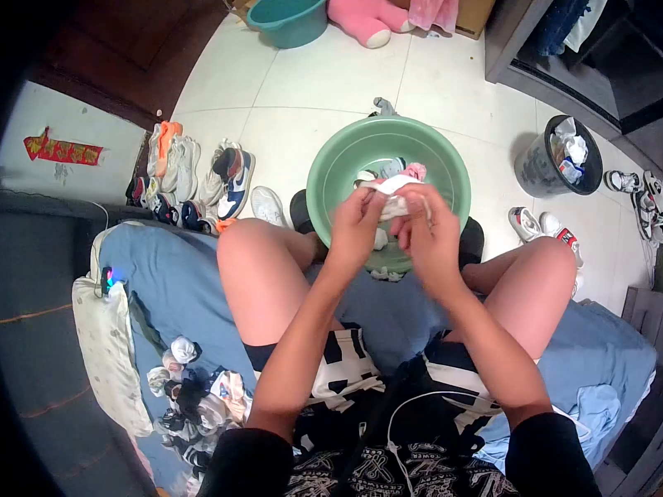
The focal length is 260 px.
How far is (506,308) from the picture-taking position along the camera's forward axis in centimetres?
31.1

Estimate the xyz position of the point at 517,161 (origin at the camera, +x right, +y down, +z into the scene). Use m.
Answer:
(0.689, -0.345, 0.736)

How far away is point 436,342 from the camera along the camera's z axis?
1.392ft

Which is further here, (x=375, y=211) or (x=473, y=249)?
(x=473, y=249)

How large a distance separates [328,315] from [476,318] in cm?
19.0

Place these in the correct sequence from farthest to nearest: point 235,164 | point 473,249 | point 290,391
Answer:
1. point 235,164
2. point 473,249
3. point 290,391

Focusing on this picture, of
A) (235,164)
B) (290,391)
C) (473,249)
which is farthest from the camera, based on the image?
(235,164)

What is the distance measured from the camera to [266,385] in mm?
317

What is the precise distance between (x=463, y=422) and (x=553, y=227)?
81.8 centimetres

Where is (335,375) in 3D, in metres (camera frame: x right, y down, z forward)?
(0.001, 0.209, 0.386)

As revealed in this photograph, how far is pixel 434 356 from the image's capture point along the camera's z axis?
40.3 centimetres

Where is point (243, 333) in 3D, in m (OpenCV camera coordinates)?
(-0.146, 0.134, 0.381)

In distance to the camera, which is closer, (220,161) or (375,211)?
(375,211)

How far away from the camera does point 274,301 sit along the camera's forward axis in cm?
34.9

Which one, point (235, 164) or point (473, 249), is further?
point (235, 164)

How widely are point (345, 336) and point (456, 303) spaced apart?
216 mm

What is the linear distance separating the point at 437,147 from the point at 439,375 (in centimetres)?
60.2

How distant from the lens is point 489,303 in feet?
1.152

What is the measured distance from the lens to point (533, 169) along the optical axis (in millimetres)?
637

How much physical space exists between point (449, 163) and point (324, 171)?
370mm

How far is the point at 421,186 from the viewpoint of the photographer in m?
0.276

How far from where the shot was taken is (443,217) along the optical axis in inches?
10.46

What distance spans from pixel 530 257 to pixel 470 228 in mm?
453
